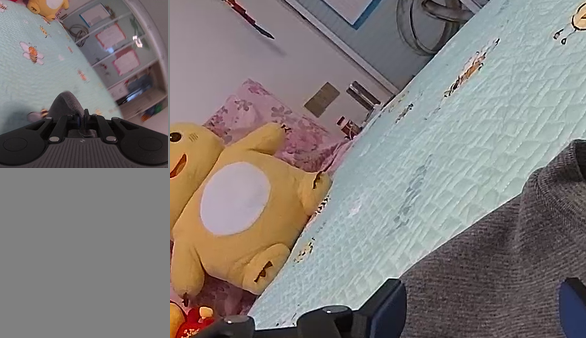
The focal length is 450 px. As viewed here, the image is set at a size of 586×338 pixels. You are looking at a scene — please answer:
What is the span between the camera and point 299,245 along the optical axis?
1015mm

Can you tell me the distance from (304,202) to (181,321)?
0.471m

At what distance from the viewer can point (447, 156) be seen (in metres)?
0.424

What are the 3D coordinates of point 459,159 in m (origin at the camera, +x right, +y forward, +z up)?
(0.070, 0.387, 0.009)

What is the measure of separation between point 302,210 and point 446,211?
95.8cm

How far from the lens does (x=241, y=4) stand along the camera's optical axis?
224.4cm

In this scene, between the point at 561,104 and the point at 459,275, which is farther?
the point at 561,104

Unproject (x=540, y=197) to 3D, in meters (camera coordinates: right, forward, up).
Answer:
(0.057, 0.154, -0.010)

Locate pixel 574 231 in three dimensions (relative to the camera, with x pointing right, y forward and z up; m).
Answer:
(0.064, 0.138, -0.021)

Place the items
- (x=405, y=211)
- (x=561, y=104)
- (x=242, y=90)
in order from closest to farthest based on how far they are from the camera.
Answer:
(x=561, y=104), (x=405, y=211), (x=242, y=90)

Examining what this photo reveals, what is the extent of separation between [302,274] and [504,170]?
49.8cm

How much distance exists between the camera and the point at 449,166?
15.62 inches

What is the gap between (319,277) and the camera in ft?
1.939

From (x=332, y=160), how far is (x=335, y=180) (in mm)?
370

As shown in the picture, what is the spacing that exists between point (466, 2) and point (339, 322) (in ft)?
7.107

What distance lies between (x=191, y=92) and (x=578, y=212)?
194.5 centimetres

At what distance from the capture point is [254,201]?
119.2 cm

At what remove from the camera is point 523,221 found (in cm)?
15.6

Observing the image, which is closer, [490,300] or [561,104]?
[490,300]

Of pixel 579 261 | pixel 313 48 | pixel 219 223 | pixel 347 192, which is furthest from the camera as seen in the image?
pixel 313 48

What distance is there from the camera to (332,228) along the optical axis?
29.55 inches

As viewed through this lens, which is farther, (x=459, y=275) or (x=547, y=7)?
(x=547, y=7)

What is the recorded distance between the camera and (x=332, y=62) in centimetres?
242.4
